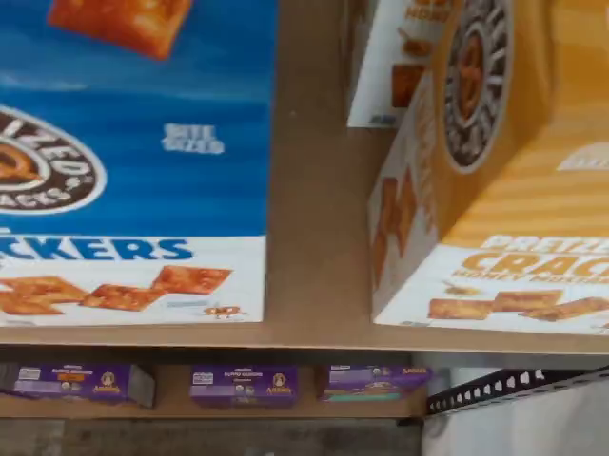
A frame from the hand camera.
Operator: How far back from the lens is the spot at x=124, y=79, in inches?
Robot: 4.5 inches
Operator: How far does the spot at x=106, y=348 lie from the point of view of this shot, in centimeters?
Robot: 31.8 centimeters
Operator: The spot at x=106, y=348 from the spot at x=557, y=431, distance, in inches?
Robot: 25.9 inches
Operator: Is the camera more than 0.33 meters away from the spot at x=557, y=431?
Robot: Yep
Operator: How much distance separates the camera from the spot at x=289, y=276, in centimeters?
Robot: 32.2 centimeters
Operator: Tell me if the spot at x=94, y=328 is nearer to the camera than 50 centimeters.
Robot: Yep
